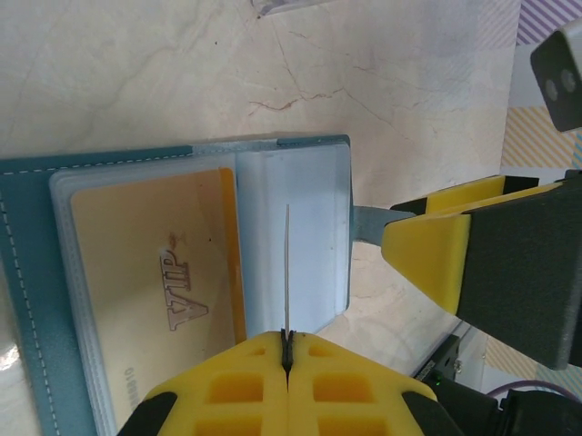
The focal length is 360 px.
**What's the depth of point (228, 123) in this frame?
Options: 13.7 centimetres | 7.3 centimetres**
13.7 centimetres

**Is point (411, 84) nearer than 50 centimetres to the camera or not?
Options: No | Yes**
Yes

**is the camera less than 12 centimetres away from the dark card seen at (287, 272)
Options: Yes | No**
No

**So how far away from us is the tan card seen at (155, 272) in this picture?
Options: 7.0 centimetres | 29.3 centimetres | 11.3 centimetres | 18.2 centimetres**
11.3 centimetres

